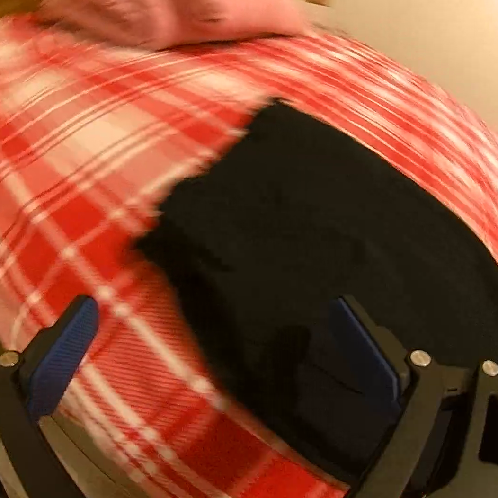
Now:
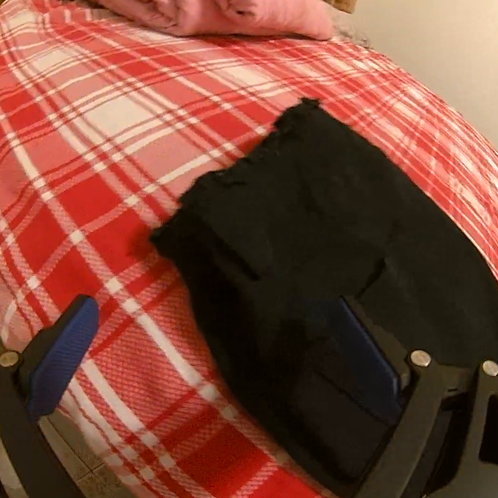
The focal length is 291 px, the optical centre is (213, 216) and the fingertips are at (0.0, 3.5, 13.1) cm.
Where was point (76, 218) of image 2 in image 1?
[69, 234]
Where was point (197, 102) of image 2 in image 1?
[174, 114]
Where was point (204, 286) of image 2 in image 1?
[190, 287]
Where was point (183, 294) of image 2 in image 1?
[171, 295]
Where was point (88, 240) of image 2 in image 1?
[81, 253]
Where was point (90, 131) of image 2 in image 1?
[75, 152]
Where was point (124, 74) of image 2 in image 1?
[104, 94]
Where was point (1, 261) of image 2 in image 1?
[4, 282]
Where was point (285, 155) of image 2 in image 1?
[258, 155]
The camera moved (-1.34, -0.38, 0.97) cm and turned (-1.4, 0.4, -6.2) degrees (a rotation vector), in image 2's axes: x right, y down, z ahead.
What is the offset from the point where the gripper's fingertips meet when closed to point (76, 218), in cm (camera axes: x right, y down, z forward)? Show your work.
Match in image 1: (69, 234)
Lens distortion: too large to triangulate
Depth ≈ 16.2 cm
Right of the camera ≈ -8.2 cm
Down from the camera ≈ 0.1 cm
Offset = (right, down, depth) − fingertips = (-8.2, 0.1, 16.2) − (0.0, 3.5, 13.1) = (-8.2, -3.4, 3.1) cm
Would closing now pinch that exact spot? no
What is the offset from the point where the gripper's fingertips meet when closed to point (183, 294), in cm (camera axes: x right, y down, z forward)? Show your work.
Match in image 1: (171, 295)
Lens distortion: small
Corrected for the turn = (171, 295) rotated by (1.4, -0.4, 6.2) degrees = (161, 282)
Shift in x = 161 − 183 = -22 px
Pixels from centre = 161 − 213 = -52 px
Depth = (focal length × move right − pixels from centre × move ahead) ÷ shift = (291 × (-1.34) − (-52) × 0.97) ÷ (-22) = (-389.94 − (-50.44)) ÷ (-22) = -339.5 ÷ (-22) = 15.4 cm
Right of the camera = (x − centre x) × depth ÷ focal length = (183 − 213) × 15.4 ÷ 291 = -1.6 cm
Down from the camera = (y − centre y) × depth ÷ focal length = (294 − 216) × 15.4 ÷ 291 = 4.1 cm
Offset = (right, down, depth) − fingertips = (-1.6, 4.1, 15.4) − (0.0, 3.5, 13.1) = (-1.6, 0.6, 2.3) cm
Would closing now pinch that exact spot? no
